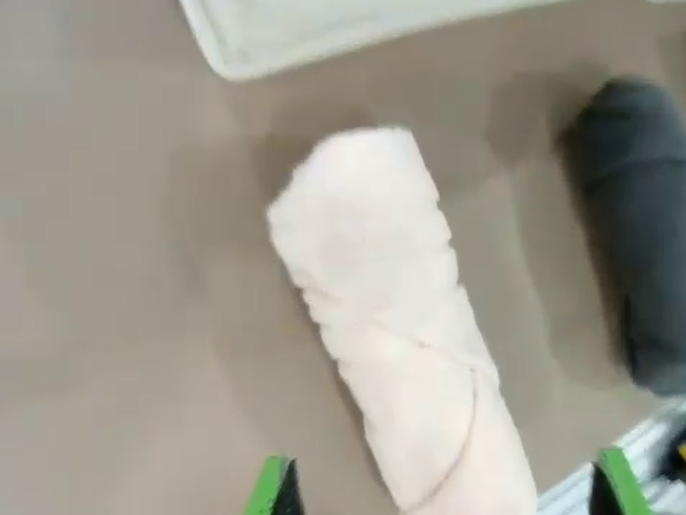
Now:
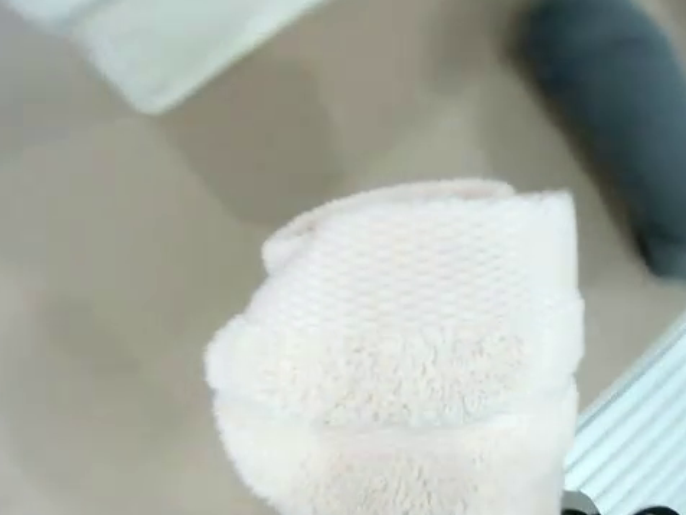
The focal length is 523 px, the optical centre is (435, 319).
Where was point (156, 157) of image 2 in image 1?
[217, 126]
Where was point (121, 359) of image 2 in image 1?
[106, 330]
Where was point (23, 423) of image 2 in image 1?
out of view
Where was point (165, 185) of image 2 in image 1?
[217, 158]
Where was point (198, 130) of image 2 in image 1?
[270, 115]
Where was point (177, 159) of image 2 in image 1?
[239, 136]
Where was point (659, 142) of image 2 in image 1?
[681, 266]
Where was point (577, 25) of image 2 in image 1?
[648, 145]
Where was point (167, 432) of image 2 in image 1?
[133, 424]
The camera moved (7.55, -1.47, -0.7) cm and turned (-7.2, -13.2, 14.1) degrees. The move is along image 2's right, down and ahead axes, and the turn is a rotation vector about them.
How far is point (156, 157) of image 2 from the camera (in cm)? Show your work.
Match in image 1: (217, 126)
Lens distortion: too large to triangulate
Estimated depth ≈ 25.1 cm
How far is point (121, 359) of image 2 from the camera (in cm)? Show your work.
Match in image 1: (106, 330)
Lens distortion: too large to triangulate
Estimated depth ≈ 26.6 cm
